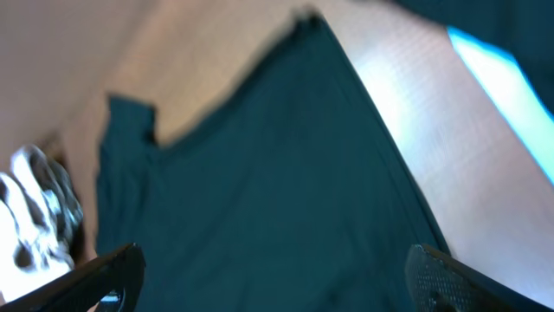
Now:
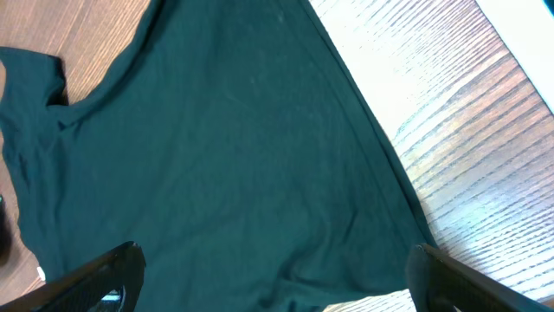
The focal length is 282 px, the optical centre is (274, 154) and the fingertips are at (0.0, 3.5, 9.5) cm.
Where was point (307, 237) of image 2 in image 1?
[351, 267]
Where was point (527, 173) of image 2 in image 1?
[533, 225]
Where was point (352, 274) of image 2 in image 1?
[390, 301]
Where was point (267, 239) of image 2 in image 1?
[316, 267]
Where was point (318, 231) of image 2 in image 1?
[361, 262]
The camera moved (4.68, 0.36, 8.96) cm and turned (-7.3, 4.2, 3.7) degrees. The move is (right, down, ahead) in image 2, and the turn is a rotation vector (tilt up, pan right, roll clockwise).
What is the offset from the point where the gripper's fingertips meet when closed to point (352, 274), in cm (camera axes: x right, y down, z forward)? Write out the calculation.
In image 1: (390, 301)
Lens distortion: small
Corrected for the turn = (390, 301) rotated by (7.3, -4.2, -3.7) degrees = (368, 248)
Disparity in y = 248 - 274 = -26 px
Pixels from centre = 248 - 154 = 94 px
Depth = (focal length * move down - pixels from centre * move ahead) / disparity = (282 * 0.36 - 94 * 8.96) / (-26) = (101.52 - 842.24) / (-26) = -740.72 / (-26) = 28.5 cm
Right of the camera = (x - centre x) * depth / focal length = (352 - 274) * 28.5 / 282 = 7.9 cm
Down from the camera = (y - centre y) * depth / focal length = (274 - 154) * 28.5 / 282 = 12.1 cm
From the fingertips = (right, down, depth) - fingertips = (7.9, 12.1, 28.5) - (0.0, 3.5, 9.5) = (7.9, 8.6, 19.0) cm
Would closing now pinch that exact spot? no
